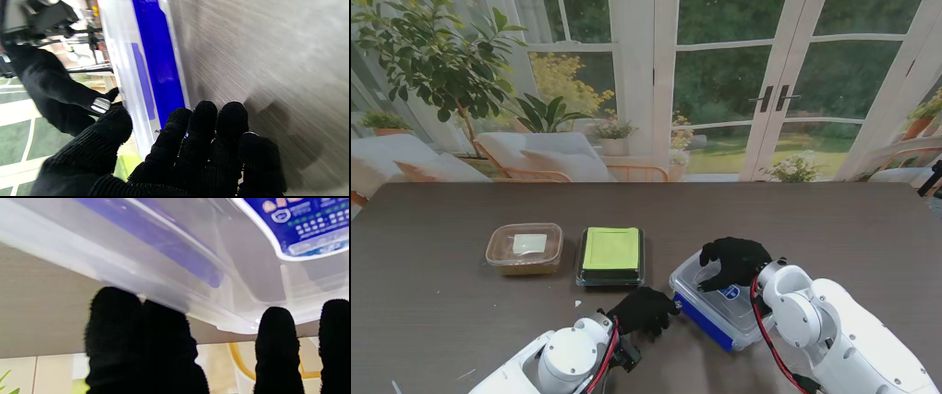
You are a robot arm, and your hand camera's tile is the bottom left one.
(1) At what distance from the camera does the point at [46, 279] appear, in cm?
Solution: Somewhere near 25.4 cm.
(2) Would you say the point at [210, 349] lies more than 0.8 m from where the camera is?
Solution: nope
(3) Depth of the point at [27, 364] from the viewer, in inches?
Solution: Estimated at 16.9 in.
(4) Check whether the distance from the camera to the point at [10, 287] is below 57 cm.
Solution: yep
